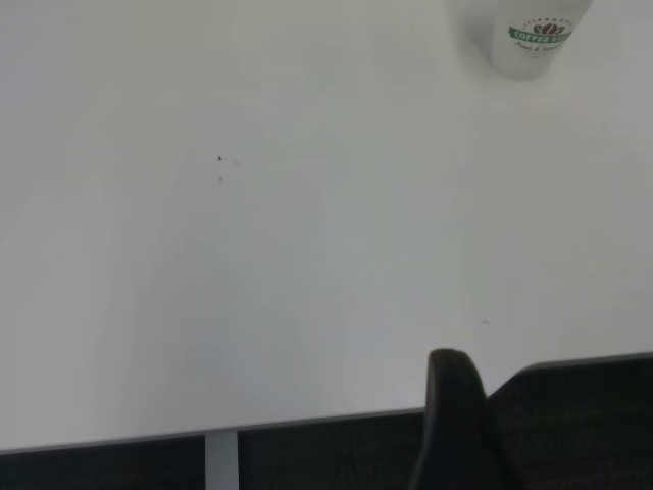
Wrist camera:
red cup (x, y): No red cup visible
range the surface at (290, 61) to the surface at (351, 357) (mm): 301
